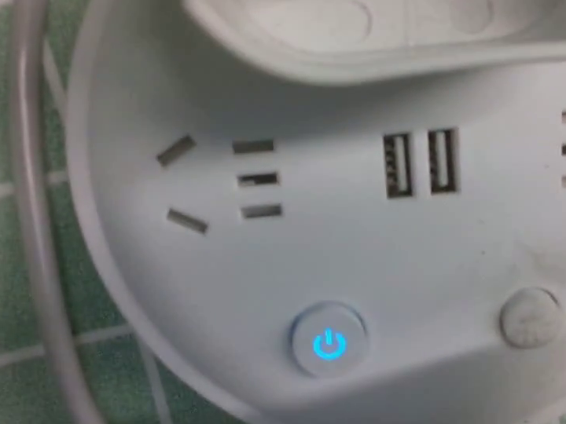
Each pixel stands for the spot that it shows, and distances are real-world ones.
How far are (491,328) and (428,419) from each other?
25 millimetres

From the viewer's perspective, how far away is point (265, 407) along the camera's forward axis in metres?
0.149

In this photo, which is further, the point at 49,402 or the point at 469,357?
the point at 49,402

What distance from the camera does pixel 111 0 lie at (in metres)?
0.130

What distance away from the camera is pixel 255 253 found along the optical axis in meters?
0.138

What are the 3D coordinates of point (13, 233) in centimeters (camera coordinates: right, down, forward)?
(-6.1, 0.5, 17.0)

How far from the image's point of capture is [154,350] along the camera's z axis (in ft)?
0.485

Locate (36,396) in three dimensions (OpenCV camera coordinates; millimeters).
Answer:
(-59, 45, 179)

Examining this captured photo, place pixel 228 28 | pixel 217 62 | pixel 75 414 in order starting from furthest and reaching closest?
pixel 75 414 > pixel 217 62 > pixel 228 28

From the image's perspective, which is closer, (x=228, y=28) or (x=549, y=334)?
(x=228, y=28)

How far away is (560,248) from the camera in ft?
0.450

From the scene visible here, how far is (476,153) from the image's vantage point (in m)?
0.133

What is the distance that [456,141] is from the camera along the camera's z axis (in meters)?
0.133

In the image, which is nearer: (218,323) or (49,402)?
(218,323)

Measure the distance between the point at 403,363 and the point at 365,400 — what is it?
0.038 feet

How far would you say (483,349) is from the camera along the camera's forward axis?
14.2 cm

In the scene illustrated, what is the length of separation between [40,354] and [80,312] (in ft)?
0.048

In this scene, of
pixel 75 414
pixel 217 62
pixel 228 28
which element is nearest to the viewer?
pixel 228 28

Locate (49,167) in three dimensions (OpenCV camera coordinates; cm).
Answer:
(-5.1, -1.0, 16.5)

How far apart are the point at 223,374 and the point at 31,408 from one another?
0.061 metres

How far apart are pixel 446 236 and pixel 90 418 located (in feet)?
0.312

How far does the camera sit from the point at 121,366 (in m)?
0.177

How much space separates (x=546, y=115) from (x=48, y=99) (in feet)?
0.345
